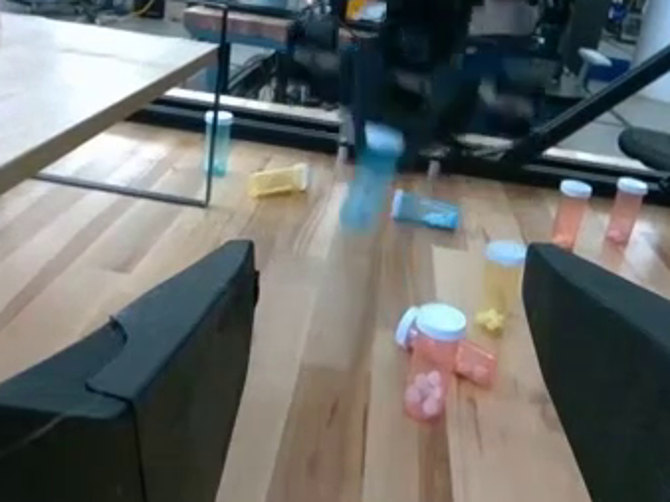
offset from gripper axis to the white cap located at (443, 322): right: 0.042 m, down: 0.142 m
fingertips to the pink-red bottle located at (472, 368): right: 0.069 m, down: 0.199 m, forward: 0.233 m
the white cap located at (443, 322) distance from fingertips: 0.246 m
